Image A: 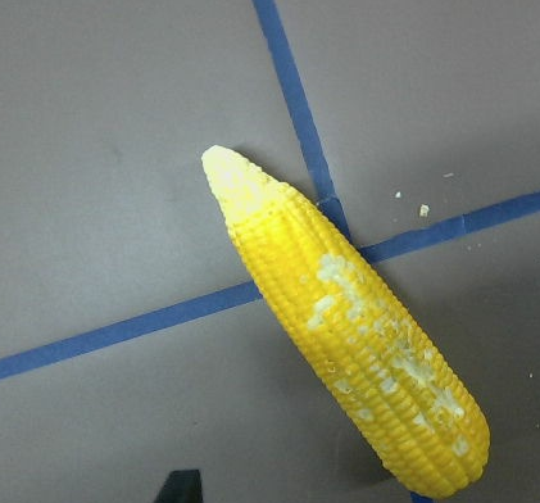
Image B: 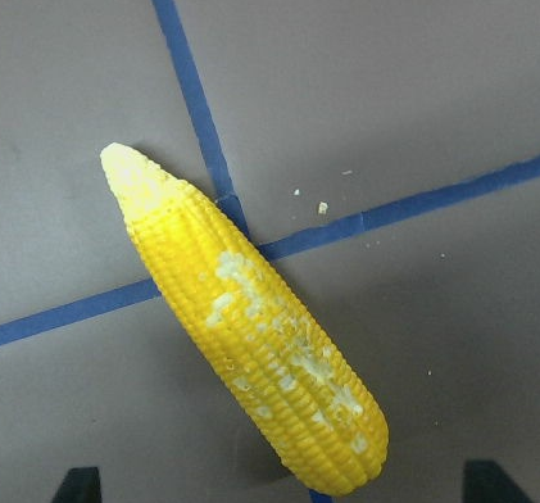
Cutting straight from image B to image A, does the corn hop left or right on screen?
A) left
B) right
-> B)
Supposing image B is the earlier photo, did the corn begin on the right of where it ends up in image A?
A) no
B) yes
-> A)
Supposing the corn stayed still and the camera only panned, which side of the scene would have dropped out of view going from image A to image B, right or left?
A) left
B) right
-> A)
